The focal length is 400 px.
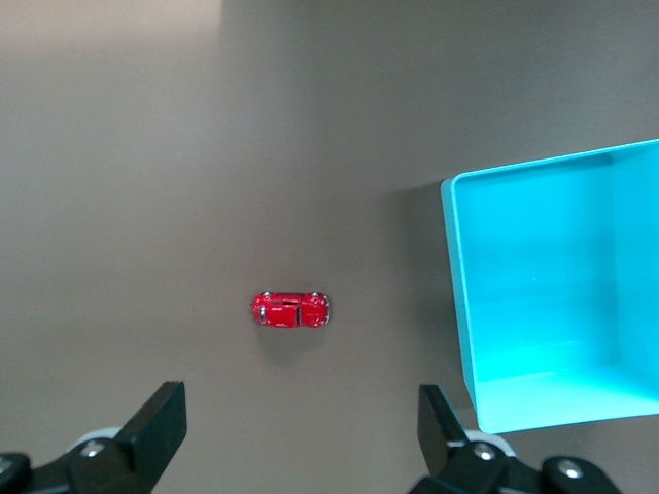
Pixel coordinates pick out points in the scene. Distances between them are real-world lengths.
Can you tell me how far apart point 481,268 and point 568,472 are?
464 mm

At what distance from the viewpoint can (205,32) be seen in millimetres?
496

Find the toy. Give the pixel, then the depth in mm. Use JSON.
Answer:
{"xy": [290, 309], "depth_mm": 513}

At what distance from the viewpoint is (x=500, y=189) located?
1.686 feet

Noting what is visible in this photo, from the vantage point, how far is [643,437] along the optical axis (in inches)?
22.13

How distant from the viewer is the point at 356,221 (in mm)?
532

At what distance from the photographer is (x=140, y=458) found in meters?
0.116

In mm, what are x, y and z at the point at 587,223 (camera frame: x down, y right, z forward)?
(-33, 336, 521)

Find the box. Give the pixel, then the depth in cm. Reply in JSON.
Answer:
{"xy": [451, 247], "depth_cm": 50.9}

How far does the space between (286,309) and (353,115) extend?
26.2cm

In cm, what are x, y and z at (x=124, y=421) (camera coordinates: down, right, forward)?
(25.8, -31.0, 58.8)

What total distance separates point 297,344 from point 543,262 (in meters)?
0.355

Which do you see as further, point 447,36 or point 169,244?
point 169,244

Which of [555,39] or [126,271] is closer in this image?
[555,39]

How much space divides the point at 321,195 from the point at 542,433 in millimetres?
465

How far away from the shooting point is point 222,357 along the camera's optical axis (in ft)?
1.874

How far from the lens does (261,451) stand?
595 millimetres

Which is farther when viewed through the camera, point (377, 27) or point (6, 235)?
point (6, 235)

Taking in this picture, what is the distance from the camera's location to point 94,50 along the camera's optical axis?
50.6cm
